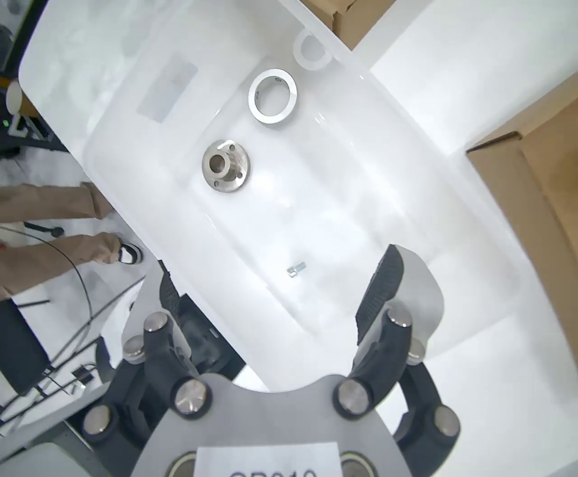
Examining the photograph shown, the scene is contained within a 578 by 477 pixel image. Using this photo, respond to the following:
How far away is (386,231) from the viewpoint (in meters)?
0.23

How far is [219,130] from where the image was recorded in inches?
9.71

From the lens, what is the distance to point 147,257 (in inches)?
39.88

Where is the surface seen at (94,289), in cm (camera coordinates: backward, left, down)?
(-108.8, 94.3, 25.3)

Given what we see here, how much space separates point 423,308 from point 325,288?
7.18 inches

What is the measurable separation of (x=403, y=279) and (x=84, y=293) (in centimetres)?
150.3

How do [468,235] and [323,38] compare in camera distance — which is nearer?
[323,38]

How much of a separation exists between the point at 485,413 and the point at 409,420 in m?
0.30

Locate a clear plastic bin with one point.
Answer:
(149, 77)

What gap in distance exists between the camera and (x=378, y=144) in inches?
8.41

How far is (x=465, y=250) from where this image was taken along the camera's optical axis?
8.33 inches

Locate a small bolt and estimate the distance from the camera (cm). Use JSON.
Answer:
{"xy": [296, 270], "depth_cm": 26.1}

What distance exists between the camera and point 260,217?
0.847ft

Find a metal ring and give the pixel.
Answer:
(273, 95)

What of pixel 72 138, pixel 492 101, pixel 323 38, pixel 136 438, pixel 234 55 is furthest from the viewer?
pixel 72 138

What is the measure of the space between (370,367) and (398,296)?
28mm

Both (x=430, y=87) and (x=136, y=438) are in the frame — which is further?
(x=430, y=87)

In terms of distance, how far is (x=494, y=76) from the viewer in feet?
0.58

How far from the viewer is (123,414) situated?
6.6 centimetres

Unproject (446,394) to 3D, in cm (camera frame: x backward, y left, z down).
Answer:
(-24.3, -19.5, 18.1)

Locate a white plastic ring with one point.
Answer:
(311, 51)

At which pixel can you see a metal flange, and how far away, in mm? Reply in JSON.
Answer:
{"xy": [225, 165], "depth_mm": 236}
